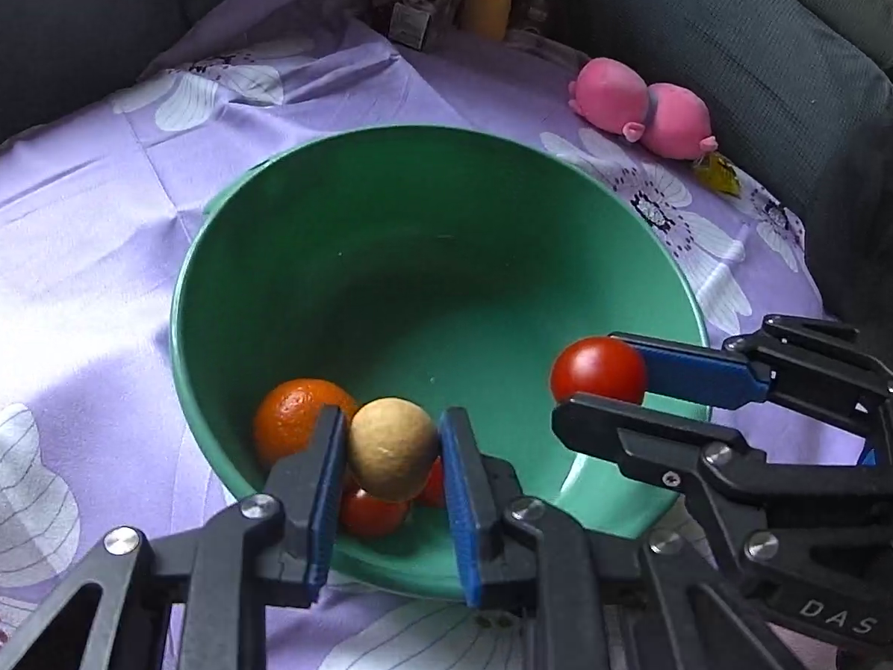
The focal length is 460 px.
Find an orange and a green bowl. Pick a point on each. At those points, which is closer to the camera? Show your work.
Orange: pixel (283, 426), depth ≈ 15.7 cm
Green bowl: pixel (428, 267), depth ≈ 25.0 cm
Compare the depths: 15.7 < 25.0
Answer: orange
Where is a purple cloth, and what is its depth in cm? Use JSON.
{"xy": [51, 305], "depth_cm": 21.1}
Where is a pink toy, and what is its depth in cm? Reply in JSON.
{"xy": [660, 116], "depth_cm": 41.5}
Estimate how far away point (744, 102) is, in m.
0.44
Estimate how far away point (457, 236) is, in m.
0.25
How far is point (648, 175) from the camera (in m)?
0.40
